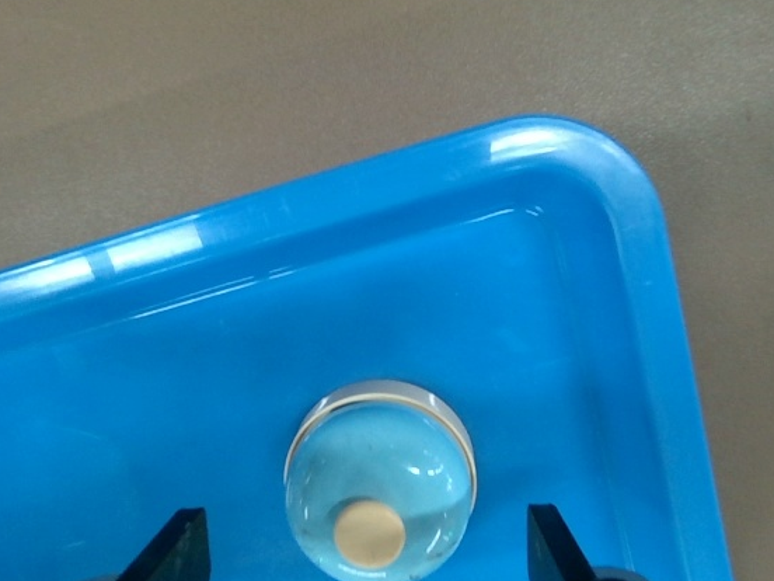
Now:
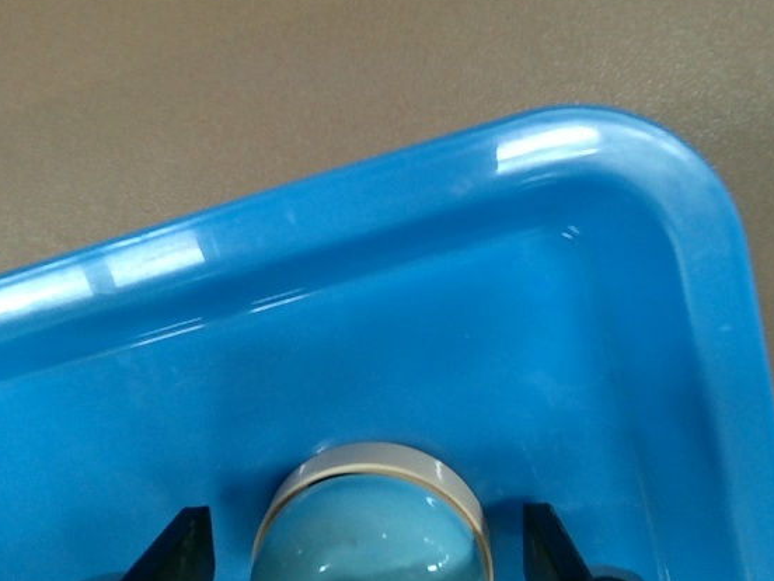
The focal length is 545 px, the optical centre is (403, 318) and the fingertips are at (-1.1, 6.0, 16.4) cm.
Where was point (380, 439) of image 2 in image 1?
[384, 377]
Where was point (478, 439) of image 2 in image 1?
[464, 378]
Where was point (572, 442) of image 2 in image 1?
[540, 387]
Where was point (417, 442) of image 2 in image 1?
[414, 379]
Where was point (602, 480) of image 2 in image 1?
[565, 422]
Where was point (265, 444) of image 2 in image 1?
[292, 382]
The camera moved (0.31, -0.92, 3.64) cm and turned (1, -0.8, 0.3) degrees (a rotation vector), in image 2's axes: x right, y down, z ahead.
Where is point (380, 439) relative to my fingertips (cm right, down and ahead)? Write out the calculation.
Match in image 1: (384, 377)
Lens distortion: small
With the camera's turn undone = (384, 377) rotated by (-1, 0.8, -0.3) degrees = (392, 387)
Shift in y = 387 - 439 = -52 px
Pixels from centre = 387 - 318 = 69 px
Depth = (focal length × move down - pixels from centre × move ahead) / shift = (545 × (-0.92) - 69 × 3.64) / (-52) = (-501.4 - 251.16) / (-52) = -752.56 / (-52) = 14.5 cm
Right of the camera = (x - centre x) × depth / focal length = (380 - 403) × 14.5 / 545 = -0.6 cm
Down from the camera = (y - centre y) × depth / focal length = (439 - 318) × 14.5 / 545 = 3.2 cm
From the fingertips = (right, down, depth) - fingertips = (-0.6, 3.2, 14.5) - (-1.1, 6.0, 16.4) = (0.5, -2.8, -1.9) cm
Between the fingers? no
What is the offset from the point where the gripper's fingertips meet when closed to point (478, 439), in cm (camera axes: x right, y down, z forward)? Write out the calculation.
Match in image 1: (464, 378)
Lens distortion: small
With the camera's turn undone = (464, 378) rotated by (-1, 0.8, -0.3) degrees = (472, 387)
Shift in y = 387 - 439 = -52 px
Pixels from centre = 387 - 318 = 69 px
Depth = (focal length × move down - pixels from centre × move ahead) / shift = (545 × (-0.92) - 69 × 3.64) / (-52) = (-501.4 - 251.16) / (-52) = -752.56 / (-52) = 14.5 cm
Right of the camera = (x - centre x) × depth / focal length = (478 - 403) × 14.5 / 545 = 2.0 cm
Down from the camera = (y - centre y) × depth / focal length = (439 - 318) × 14.5 / 545 = 3.2 cm
From the fingertips = (right, down, depth) - fingertips = (2.0, 3.2, 14.5) - (-1.1, 6.0, 16.4) = (3.1, -2.8, -1.9) cm
Between the fingers? no
